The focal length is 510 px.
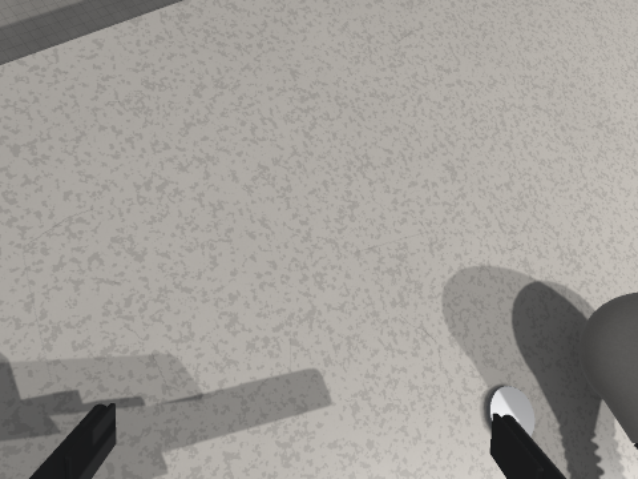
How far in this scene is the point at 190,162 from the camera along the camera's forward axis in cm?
17.1

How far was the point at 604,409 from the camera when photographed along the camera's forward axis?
0.206 metres

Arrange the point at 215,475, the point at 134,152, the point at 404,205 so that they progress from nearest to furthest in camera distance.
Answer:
the point at 215,475 → the point at 134,152 → the point at 404,205

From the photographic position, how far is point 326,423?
0.520 feet

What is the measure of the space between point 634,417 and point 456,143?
123 mm

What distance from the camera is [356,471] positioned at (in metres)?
0.157

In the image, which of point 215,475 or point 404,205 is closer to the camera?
point 215,475

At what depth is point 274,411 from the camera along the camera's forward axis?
153 mm

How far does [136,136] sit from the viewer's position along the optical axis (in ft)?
0.544

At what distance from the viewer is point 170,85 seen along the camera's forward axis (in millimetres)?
178

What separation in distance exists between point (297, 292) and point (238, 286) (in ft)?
0.066

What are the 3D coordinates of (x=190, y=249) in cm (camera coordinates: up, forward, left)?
(-0.3, 16.0, 4.1)

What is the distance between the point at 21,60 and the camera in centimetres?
15.9

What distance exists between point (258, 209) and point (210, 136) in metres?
0.031

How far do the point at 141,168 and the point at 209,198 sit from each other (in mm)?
24

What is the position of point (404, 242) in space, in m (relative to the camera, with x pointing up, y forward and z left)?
(-0.001, 0.195, -0.032)
